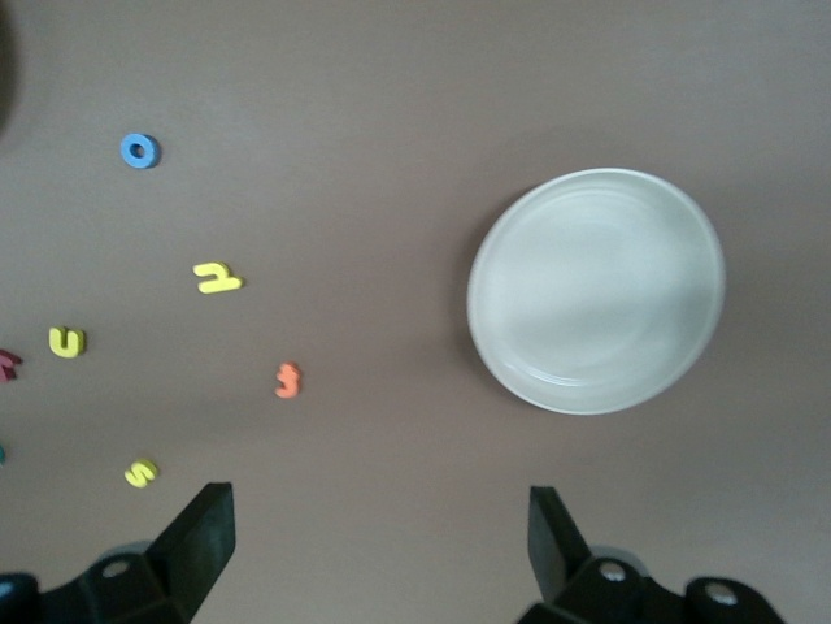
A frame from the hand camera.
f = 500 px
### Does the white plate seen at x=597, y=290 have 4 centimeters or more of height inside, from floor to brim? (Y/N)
N

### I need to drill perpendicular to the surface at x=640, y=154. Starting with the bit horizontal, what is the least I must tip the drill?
90°

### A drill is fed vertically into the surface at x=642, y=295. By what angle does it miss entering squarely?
2°

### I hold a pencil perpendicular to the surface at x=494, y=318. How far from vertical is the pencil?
23°

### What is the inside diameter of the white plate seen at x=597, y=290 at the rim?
19 centimeters

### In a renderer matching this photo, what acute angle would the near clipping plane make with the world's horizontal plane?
16°

